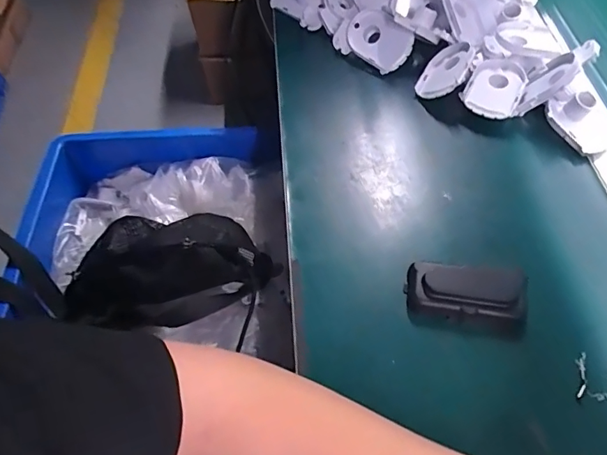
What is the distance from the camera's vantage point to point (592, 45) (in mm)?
465

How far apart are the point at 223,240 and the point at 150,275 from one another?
0.10m

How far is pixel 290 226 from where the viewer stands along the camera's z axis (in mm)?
475

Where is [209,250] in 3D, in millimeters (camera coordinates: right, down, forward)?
(-118, 29, 610)

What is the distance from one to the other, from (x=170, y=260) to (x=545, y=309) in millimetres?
435

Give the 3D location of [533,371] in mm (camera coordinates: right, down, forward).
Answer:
(197, 123, 381)

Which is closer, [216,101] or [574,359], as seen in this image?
[574,359]

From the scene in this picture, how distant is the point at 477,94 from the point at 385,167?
5.73 inches

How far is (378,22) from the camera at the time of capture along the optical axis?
579mm

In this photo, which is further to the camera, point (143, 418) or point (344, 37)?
point (344, 37)

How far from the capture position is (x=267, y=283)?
61.8 cm

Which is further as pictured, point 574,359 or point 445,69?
point 445,69

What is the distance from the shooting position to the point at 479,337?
15.62 inches

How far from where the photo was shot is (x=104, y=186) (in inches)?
31.73

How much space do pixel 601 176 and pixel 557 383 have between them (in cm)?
25.2

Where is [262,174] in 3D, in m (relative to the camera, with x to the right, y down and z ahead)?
(-0.065, -0.086, 0.755)

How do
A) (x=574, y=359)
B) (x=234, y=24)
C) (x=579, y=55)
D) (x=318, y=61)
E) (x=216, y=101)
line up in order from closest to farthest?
(x=574, y=359), (x=579, y=55), (x=318, y=61), (x=234, y=24), (x=216, y=101)

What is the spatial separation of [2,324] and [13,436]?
54 mm

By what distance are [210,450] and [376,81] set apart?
45.4 cm

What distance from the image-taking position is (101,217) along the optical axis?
2.578ft

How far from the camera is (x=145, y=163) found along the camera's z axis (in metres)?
0.79

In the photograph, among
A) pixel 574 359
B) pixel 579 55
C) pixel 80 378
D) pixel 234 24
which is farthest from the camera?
pixel 234 24

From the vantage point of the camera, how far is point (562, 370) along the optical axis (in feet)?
1.24
